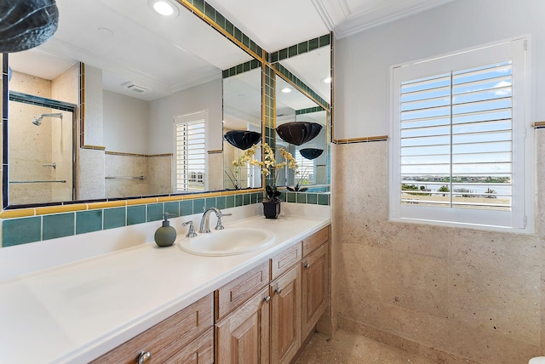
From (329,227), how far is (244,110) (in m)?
1.13

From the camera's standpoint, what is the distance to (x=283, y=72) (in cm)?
208

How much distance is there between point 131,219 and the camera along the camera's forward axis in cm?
114

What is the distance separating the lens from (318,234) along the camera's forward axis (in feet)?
5.41

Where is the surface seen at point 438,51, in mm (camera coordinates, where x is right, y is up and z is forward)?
(1066, 841, 1533)

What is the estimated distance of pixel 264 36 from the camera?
187 centimetres

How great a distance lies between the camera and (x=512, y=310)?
1.36m

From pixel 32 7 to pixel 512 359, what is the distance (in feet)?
8.42

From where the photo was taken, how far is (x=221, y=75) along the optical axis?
1702 mm

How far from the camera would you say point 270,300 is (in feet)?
3.79

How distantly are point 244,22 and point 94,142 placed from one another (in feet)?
4.27

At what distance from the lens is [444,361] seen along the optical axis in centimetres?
154

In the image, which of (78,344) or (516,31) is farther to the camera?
(516,31)

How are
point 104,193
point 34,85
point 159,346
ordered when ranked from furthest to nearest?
point 104,193 → point 34,85 → point 159,346

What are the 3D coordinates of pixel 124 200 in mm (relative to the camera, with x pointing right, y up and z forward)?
(-696, -86, 1122)

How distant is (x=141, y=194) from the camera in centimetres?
120

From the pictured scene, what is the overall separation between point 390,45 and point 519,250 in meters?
1.50

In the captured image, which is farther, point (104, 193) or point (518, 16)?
point (518, 16)

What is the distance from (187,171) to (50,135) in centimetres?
64

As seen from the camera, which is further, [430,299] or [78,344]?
[430,299]

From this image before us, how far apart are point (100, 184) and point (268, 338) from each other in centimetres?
106

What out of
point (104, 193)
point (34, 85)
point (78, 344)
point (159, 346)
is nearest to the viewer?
point (78, 344)

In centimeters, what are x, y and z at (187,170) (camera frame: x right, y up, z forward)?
(-51, 7, 145)
